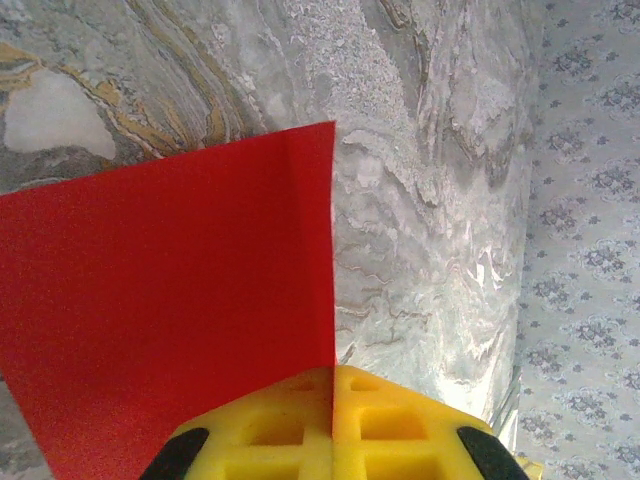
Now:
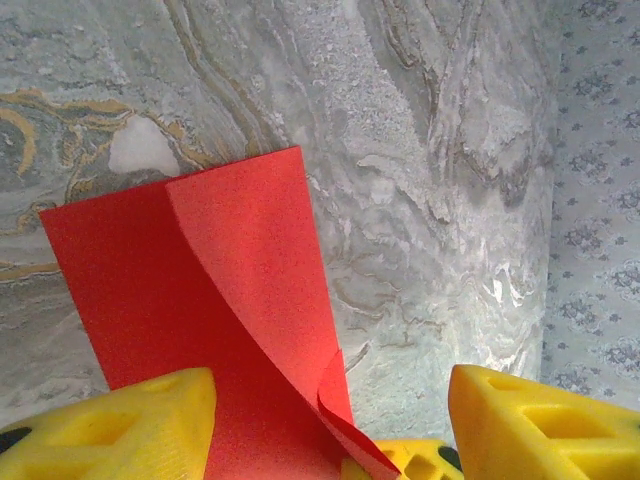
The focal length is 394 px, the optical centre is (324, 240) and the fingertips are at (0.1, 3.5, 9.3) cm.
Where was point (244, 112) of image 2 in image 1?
[204, 72]
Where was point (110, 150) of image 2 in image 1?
[5, 119]
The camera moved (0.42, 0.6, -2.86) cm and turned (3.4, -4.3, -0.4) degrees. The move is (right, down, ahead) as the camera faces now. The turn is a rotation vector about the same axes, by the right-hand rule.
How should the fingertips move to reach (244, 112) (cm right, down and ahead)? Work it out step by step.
In image 1: (204, 72)
Lens distortion: small
With the camera's turn undone = (204, 72) rotated by (-3.4, 4.3, 0.4) degrees = (239, 101)
Disparity in y = 101 − 112 = -11 px
Pixels from centre = 101 − 240 = -139 px
Depth = (focal length × move down − pixels from centre × move ahead) ÷ disparity = (394 × 0.6 − (-139) × (-2.86)) ÷ (-11) = (236.4 − 397.54) ÷ (-11) = -161.14 ÷ (-11) = 14.6 cm
Right of the camera = (x − centre x) × depth ÷ focal length = (244 − 324) × 14.6 ÷ 394 = -3.0 cm
Down from the camera = (y − centre y) × depth ÷ focal length = (112 − 240) × 14.6 ÷ 394 = -4.7 cm
Offset = (right, down, depth) − fingertips = (-3.0, -4.7, 14.6) − (0.1, 3.5, 9.3) = (-3.1, -8.2, 5.3) cm
Between the fingers? no
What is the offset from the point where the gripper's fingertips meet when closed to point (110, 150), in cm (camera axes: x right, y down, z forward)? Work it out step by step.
In image 1: (5, 119)
Lens distortion: small
With the camera's turn undone = (5, 119) rotated by (-3.4, 4.3, 0.4) degrees = (56, 148)
Disparity in x = 56 − 110 = -54 px
Pixels from centre = 56 − 324 = -268 px
Depth = (focal length × move right − pixels from centre × move ahead) ÷ disparity = (394 × 0.42 − (-268) × (-2.86)) ÷ (-54) = (165.48 − 766.48) ÷ (-54) = -601 ÷ (-54) = 11.1 cm
Right of the camera = (x − centre x) × depth ÷ focal length = (110 − 324) × 11.1 ÷ 394 = -6.0 cm
Down from the camera = (y − centre y) × depth ÷ focal length = (150 − 240) × 11.1 ÷ 394 = -2.5 cm
Offset = (right, down, depth) − fingertips = (-6.0, -2.5, 11.1) − (0.1, 3.5, 9.3) = (-6.1, -6.0, 1.8) cm
Between the fingers? no
